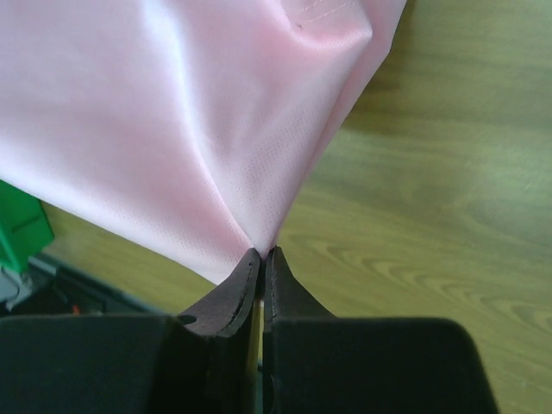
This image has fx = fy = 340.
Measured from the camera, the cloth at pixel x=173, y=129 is 18.8 cm away.
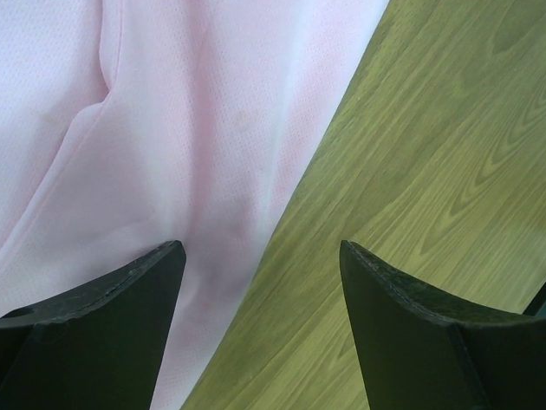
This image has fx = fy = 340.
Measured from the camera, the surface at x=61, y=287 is 12.9 cm away.
